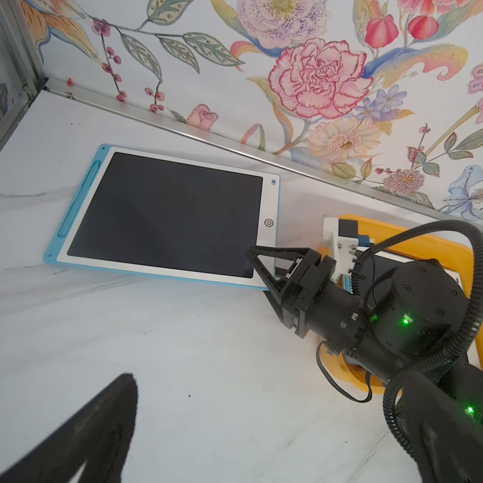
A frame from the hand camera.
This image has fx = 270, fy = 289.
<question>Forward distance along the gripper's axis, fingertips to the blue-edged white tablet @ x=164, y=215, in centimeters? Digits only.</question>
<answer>31.4</answer>
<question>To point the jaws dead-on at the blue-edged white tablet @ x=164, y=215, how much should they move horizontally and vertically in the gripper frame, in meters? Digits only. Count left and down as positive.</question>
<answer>+0.162, +0.070</answer>
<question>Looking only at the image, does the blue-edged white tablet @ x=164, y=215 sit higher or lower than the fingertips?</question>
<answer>higher</answer>
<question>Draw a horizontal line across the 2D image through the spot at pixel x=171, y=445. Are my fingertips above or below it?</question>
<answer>above</answer>
